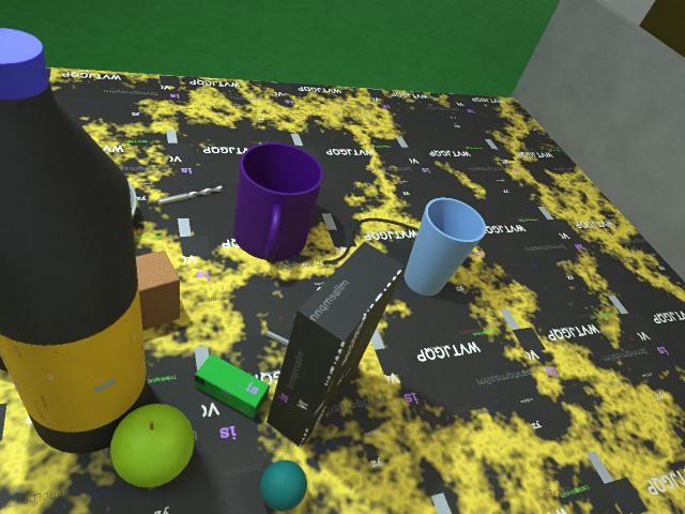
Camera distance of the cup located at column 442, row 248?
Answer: The cup located at column 442, row 248 sits about 53.3 centimetres away.
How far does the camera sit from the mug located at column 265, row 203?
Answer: Depth: 51.9 centimetres.
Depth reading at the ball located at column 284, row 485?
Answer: Looks like 37.9 centimetres.
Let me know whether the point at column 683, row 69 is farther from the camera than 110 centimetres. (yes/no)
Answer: No
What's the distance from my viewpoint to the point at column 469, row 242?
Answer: It's 52.2 centimetres away.
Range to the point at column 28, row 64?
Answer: Estimated at 20.4 centimetres.
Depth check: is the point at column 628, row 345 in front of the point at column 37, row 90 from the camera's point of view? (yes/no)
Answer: No
